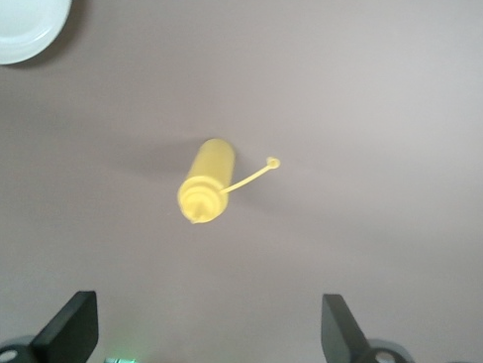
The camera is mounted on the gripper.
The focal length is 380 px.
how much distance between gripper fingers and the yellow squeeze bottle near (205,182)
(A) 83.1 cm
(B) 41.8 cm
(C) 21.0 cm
C
